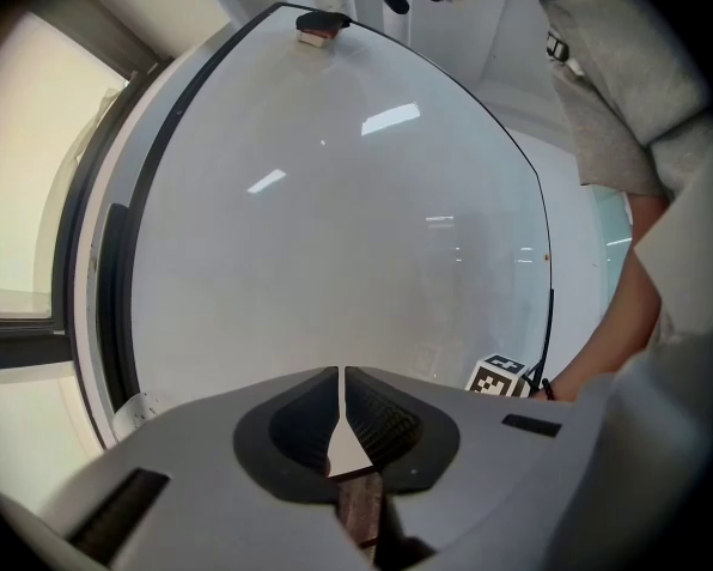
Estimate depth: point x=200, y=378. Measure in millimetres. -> Approx. 122 mm
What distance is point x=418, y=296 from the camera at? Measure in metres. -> Approx. 0.217 m
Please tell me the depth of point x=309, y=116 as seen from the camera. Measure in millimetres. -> Approx. 152 mm
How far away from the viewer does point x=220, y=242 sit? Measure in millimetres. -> Approx. 129 mm
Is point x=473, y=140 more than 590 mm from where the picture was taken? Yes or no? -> No
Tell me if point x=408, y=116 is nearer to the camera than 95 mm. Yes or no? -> No
